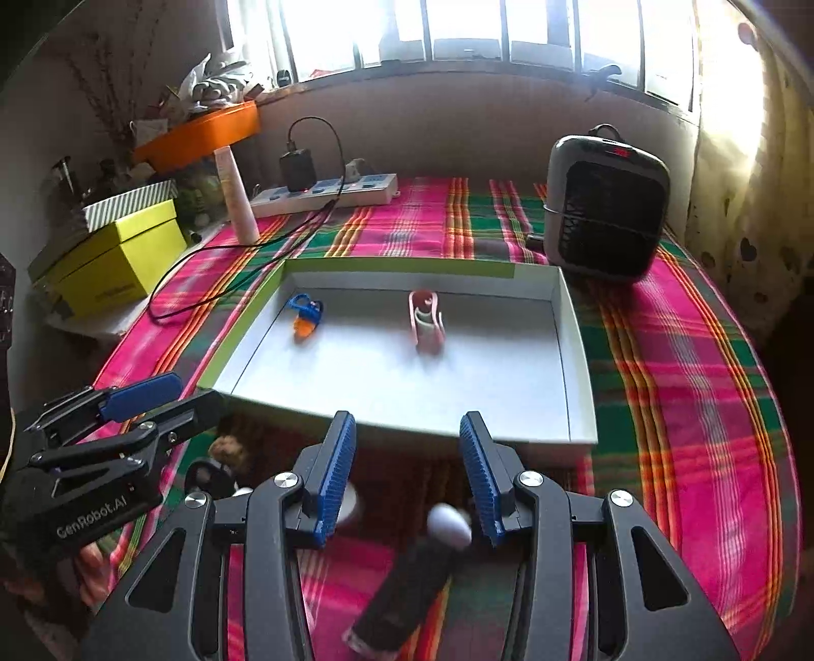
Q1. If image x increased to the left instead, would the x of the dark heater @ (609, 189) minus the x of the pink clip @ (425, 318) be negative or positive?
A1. Negative.

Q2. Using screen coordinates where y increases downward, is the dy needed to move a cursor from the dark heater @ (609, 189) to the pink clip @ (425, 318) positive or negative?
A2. Positive.

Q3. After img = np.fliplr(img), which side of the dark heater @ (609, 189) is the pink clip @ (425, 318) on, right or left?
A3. Right.

